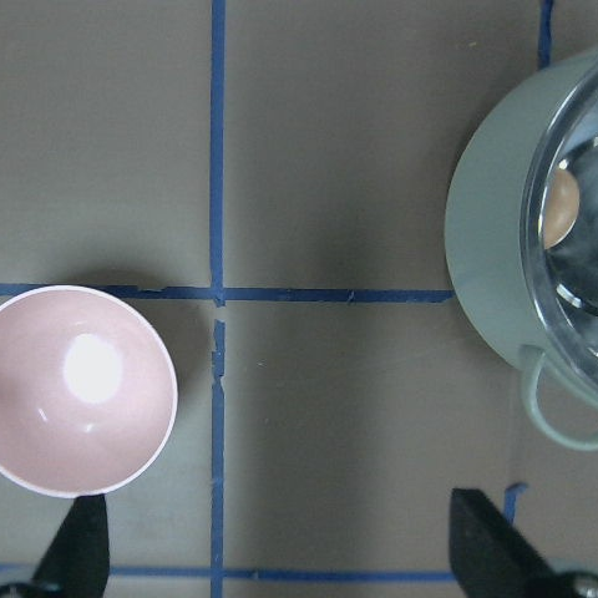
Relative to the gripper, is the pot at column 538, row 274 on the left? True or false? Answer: False
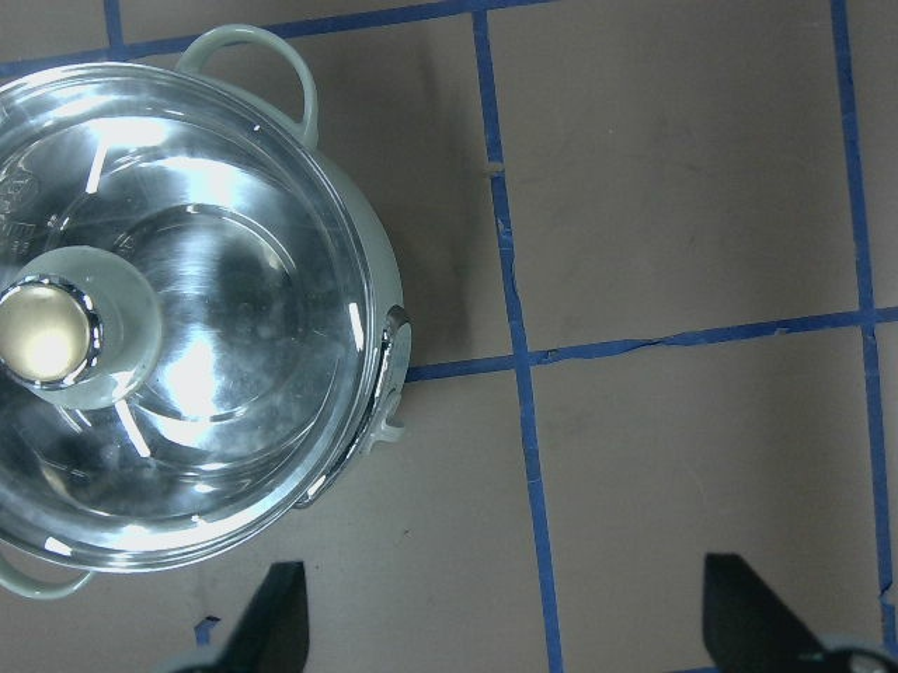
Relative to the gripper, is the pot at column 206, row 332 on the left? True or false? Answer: True
